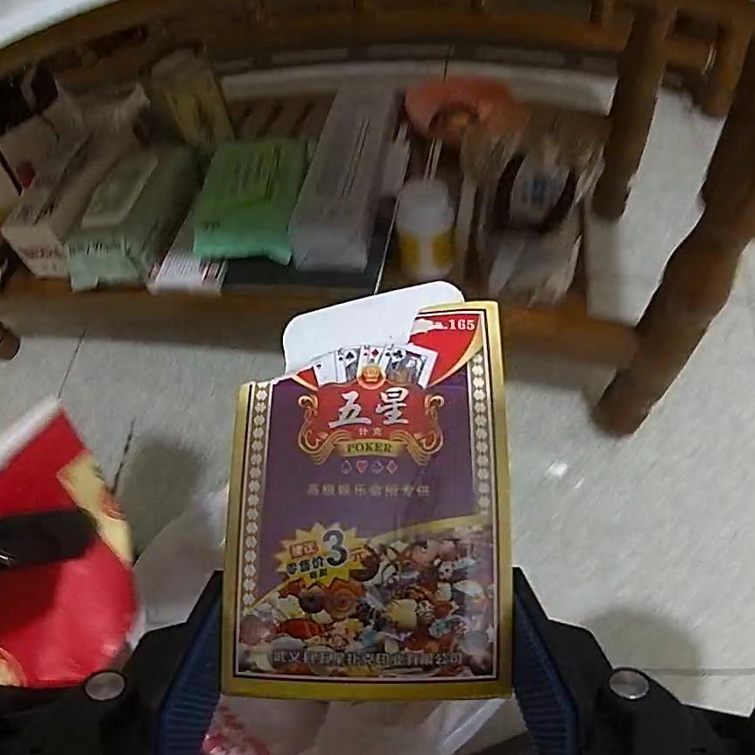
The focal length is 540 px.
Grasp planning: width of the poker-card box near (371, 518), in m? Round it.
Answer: Best guess: 0.06 meters.
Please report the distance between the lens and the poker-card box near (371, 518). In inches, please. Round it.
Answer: I'd say 4 inches.
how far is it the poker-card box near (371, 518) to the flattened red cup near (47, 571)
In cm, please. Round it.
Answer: About 13 centimeters.
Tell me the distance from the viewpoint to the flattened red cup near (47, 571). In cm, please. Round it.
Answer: Somewhere near 16 centimeters.
